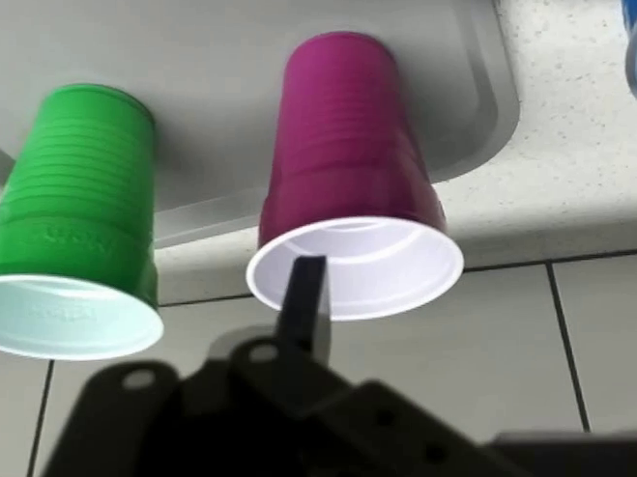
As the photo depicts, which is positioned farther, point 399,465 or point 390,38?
point 390,38

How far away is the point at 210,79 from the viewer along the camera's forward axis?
369 millimetres

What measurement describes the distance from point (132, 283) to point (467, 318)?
30.3 centimetres

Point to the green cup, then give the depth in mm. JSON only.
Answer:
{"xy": [71, 200], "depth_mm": 325}

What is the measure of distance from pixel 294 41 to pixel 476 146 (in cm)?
12.6

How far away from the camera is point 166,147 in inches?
16.45

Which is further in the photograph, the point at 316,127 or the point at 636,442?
the point at 316,127

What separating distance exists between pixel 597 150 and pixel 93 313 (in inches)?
12.27

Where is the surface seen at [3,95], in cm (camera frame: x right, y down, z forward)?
(-16.1, -7.5, 37.8)

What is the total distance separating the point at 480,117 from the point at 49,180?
0.23 metres

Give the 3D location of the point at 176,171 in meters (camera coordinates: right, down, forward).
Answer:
(-0.085, -0.041, 0.437)

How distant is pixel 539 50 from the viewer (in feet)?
1.17

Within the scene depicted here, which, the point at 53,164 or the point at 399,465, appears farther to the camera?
the point at 53,164

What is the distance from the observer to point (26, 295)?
1.224ft

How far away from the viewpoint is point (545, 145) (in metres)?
0.43

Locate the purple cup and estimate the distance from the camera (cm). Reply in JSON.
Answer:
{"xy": [345, 142], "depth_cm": 29.4}

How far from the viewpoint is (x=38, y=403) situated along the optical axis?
58.2cm

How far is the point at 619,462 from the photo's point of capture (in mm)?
87

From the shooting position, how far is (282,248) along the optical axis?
33.1 centimetres
